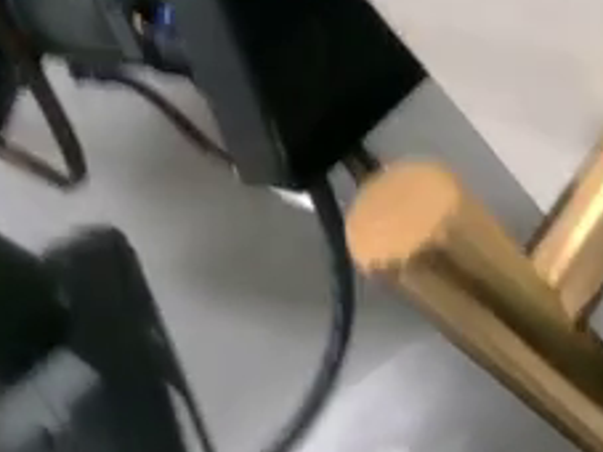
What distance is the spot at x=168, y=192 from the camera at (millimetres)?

720

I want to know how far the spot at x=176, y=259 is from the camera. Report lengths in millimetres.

770

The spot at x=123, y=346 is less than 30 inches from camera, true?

yes

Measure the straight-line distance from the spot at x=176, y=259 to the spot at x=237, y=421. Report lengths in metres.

0.228

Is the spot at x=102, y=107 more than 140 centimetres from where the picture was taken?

no

